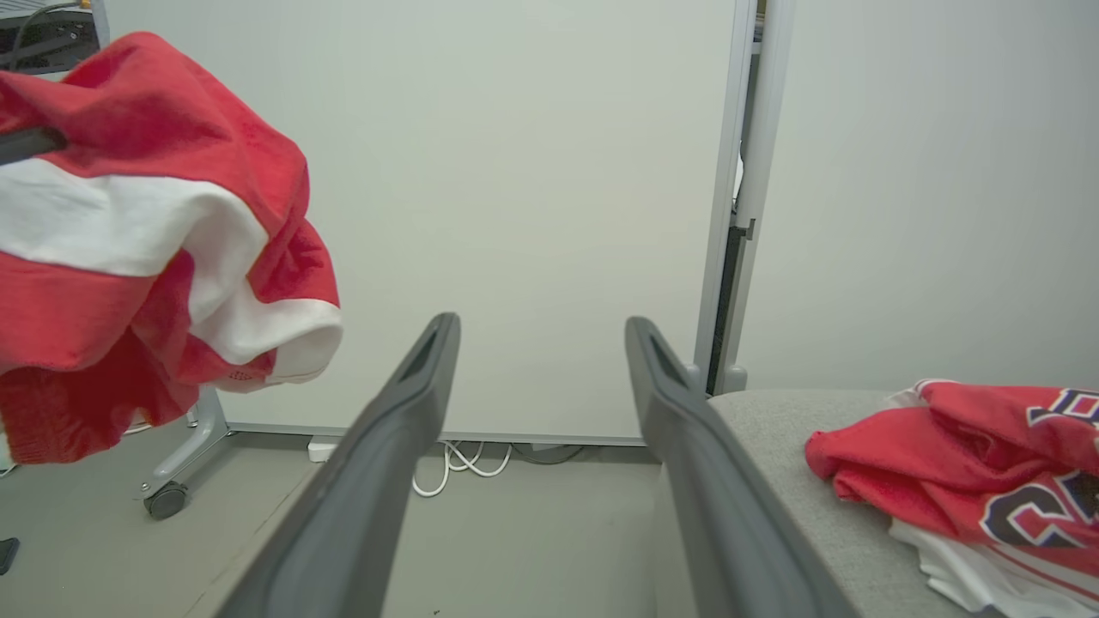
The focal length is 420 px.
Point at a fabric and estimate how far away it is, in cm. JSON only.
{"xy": [169, 280], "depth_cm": 14.1}
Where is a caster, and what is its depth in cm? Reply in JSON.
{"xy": [166, 503], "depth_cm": 72.7}
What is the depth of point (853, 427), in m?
0.32
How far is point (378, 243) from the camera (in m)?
0.71
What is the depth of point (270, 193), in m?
0.16
